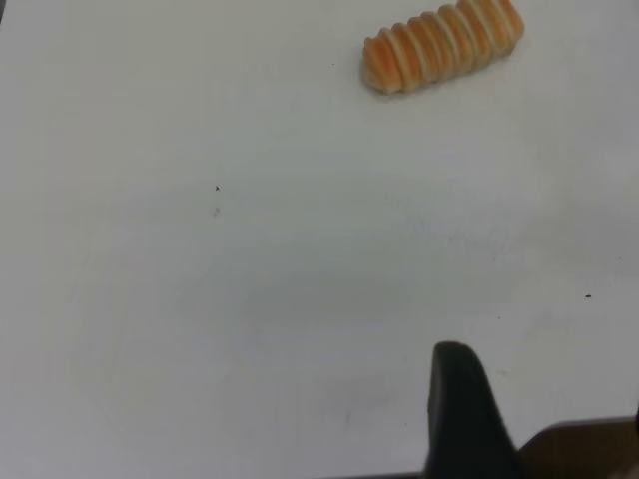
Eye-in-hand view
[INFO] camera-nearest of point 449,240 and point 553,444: Point 553,444.
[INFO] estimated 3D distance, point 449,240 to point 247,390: 19.1 centimeters.
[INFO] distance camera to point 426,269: 46.5 centimeters.
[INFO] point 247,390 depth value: 42.7 centimeters.
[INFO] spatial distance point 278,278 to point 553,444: 22.2 centimeters.
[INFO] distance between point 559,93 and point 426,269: 21.0 centimeters.
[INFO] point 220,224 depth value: 48.7 centimeters.
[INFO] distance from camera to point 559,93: 53.7 centimeters.
